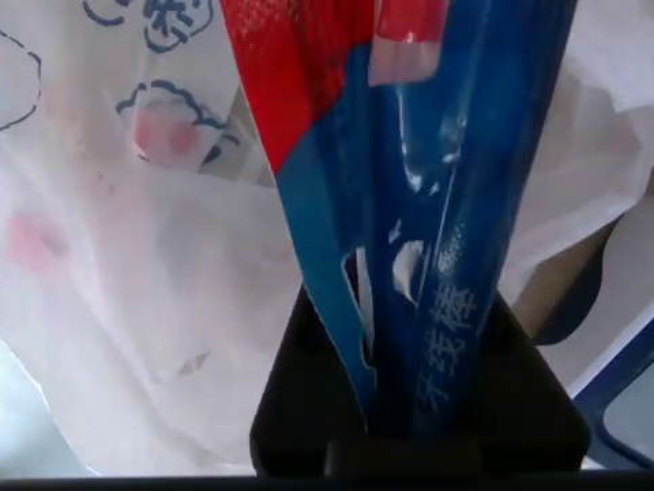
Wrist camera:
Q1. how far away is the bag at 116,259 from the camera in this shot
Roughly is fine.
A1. 19cm.

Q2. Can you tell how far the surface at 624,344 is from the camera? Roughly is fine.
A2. 15cm.

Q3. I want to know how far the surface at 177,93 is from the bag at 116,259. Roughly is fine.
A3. 8cm.

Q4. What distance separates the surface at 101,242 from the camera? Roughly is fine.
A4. 19cm.

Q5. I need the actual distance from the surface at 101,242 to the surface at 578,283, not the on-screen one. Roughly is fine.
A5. 21cm.

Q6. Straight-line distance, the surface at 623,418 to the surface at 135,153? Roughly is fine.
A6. 21cm.

